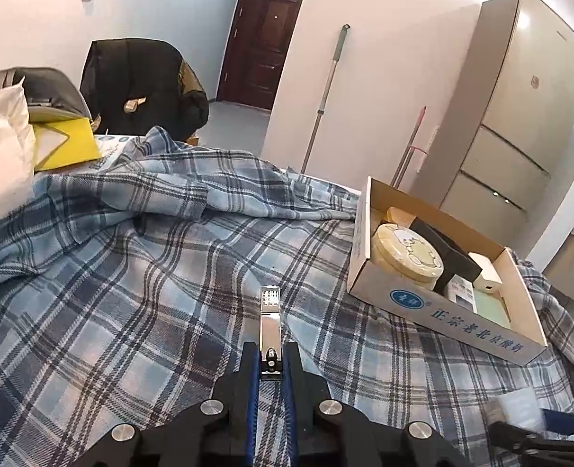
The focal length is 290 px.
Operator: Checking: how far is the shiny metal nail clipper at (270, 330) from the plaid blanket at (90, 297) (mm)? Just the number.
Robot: 130
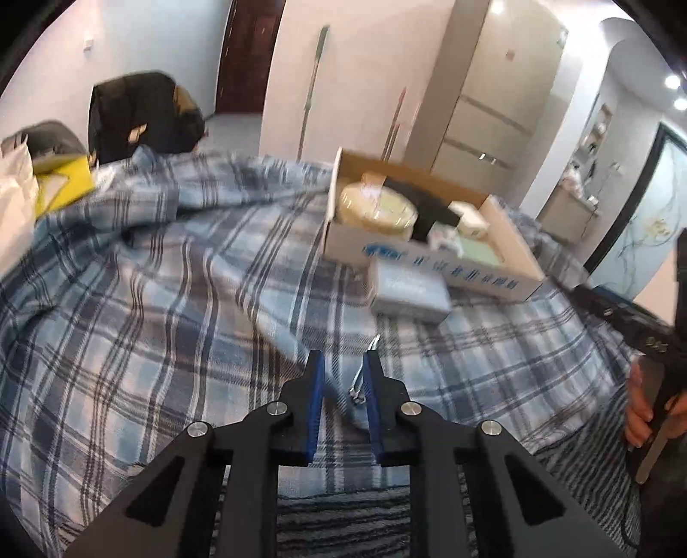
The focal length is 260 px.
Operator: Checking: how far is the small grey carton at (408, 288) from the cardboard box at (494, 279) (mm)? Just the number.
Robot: 106
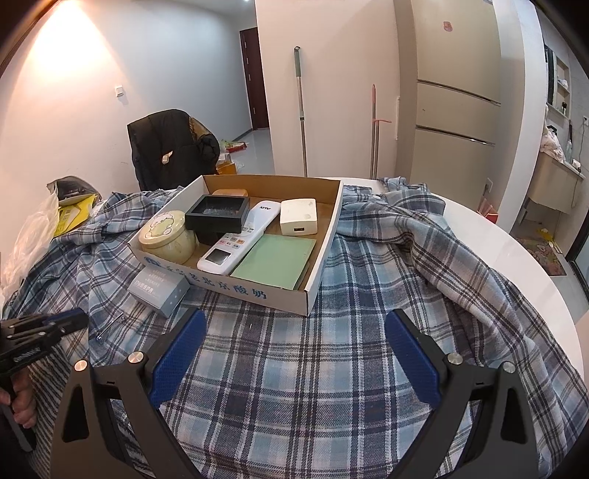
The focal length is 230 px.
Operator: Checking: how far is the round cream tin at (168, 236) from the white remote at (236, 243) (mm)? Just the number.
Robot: 80
